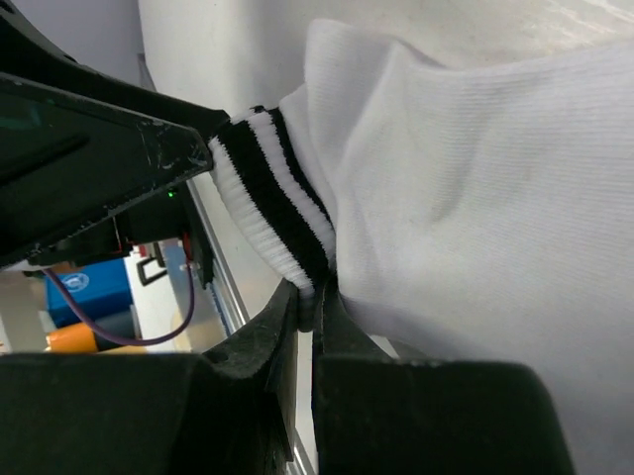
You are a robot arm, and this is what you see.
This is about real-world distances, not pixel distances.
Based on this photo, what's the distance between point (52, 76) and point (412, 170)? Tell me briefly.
It comes to 6.4 in.
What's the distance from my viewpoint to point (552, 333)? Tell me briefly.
Roughly 3.2 in from the viewpoint.
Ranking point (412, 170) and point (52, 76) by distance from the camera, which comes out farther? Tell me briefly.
It would be point (52, 76).
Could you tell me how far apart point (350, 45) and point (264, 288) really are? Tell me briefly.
7.4 in
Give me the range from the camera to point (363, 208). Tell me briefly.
Somewhere near 4.7 in.
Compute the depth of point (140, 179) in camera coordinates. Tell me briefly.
About 4.9 in from the camera.
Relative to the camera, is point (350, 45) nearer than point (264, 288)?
yes
